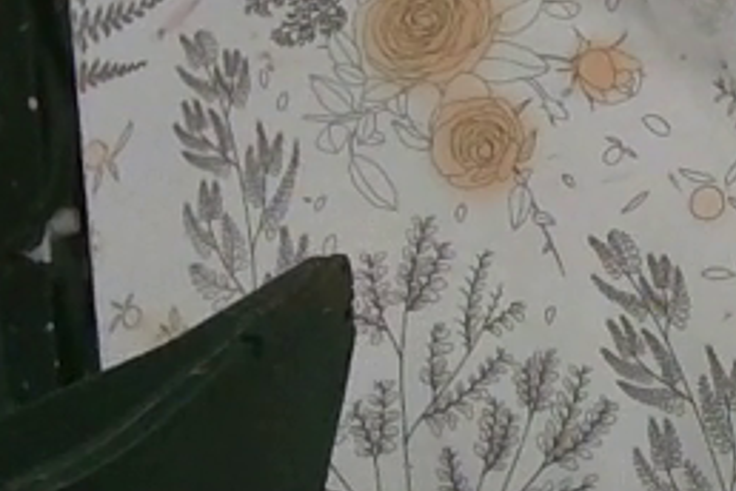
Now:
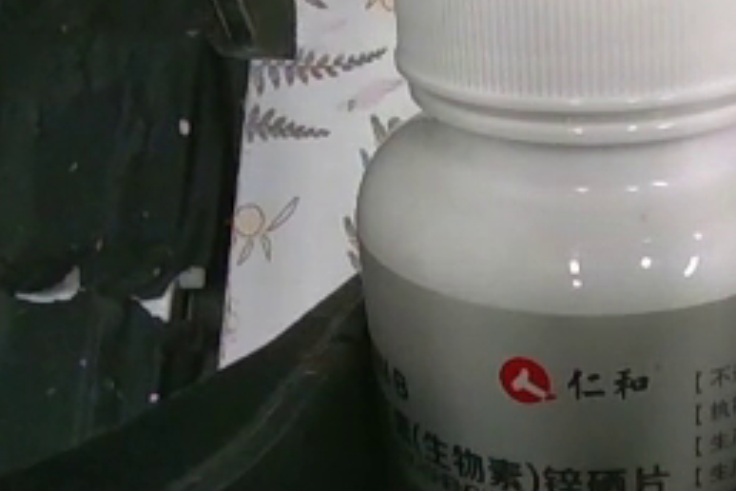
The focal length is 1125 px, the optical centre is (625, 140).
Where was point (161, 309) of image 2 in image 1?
[42, 254]
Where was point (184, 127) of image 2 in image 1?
[32, 103]
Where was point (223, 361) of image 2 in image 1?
[96, 274]
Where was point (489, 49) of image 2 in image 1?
moved
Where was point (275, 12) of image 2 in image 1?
moved
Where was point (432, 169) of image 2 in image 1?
moved
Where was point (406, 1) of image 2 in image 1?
moved
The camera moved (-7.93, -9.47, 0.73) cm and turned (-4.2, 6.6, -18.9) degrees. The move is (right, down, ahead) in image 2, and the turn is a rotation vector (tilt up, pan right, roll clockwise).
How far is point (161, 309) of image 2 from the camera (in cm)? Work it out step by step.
Match in image 1: (42, 254)
Lens distortion: small
Without the rotation = (42, 254) rotated by (4.2, -6.6, 18.9) degrees = (-125, -53)
Shift in y = -53 - 309 = -362 px
Pixels from centre = -53 - 140 = -193 px
Depth = (focal length · move down - pixels from centre · move ahead) / shift = (1125 · (-9.47) - (-193) · 0.73) / (-362) = (-10653.75 - (-140.89)) / (-362) = -10512.86 / (-362) = 29.0 cm
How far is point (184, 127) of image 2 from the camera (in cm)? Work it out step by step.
Match in image 1: (32, 103)
Lens distortion: small
Without the rotation = (32, 103) rotated by (4.2, -6.6, 18.9) degrees = (-88, -213)
Shift in y = -213 - 127 = -340 px
Pixels from centre = -213 - 140 = -353 px
Depth = (focal length · move down - pixels from centre · move ahead) / shift = (1125 · (-9.47) - (-353) · 0.73) / (-340) = (-10653.75 - (-257.69)) / (-340) = -10396.06 / (-340) = 30.6 cm
